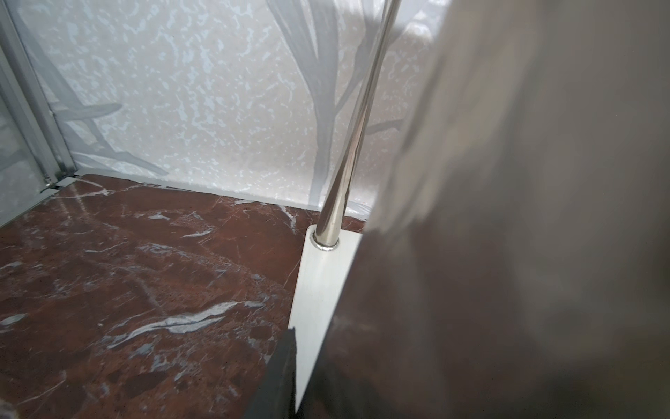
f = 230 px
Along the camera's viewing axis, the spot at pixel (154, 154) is thirty-seven centimetres out.
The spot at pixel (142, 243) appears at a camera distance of twenty-seven centimetres.
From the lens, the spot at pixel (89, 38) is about twenty-eight centimetres away.
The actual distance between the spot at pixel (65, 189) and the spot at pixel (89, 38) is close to eighteen centimetres.
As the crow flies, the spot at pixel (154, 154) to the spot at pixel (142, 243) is sixteen centimetres.
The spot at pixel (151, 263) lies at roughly twenty-six centimetres from the camera.
